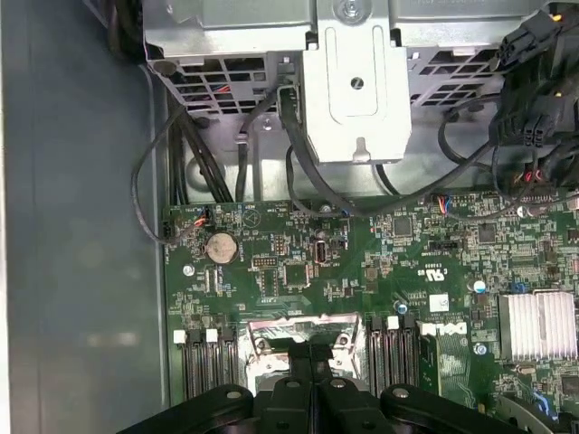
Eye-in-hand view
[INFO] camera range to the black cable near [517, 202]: 9.2 inches
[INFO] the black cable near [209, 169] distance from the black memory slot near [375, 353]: 6.8 inches
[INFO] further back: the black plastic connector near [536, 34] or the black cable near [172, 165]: the black cable
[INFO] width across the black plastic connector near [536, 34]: 0.6 inches
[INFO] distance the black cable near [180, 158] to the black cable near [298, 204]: 3.7 inches
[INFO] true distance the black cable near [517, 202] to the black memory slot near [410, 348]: 4.7 inches
